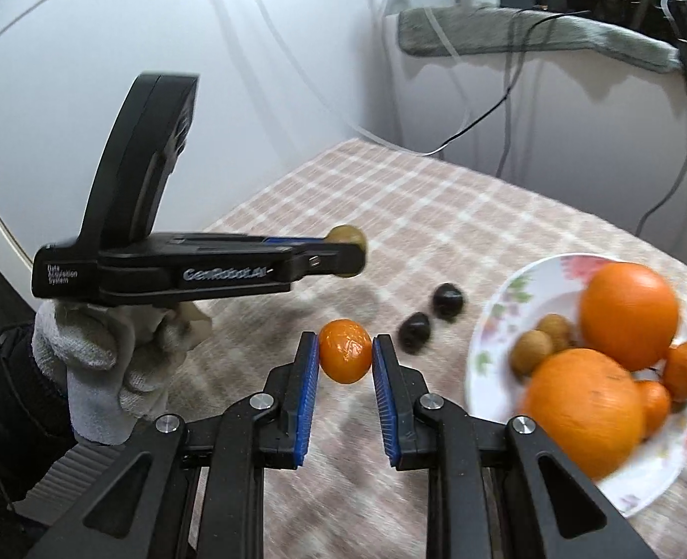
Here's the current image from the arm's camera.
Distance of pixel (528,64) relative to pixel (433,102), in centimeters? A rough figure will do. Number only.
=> 19
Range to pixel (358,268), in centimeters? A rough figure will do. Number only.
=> 18
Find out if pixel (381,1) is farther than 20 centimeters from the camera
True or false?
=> True
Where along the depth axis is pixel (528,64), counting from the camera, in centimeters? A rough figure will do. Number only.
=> 28
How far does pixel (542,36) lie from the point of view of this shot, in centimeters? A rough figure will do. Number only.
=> 23
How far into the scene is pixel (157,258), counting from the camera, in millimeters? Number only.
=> 98
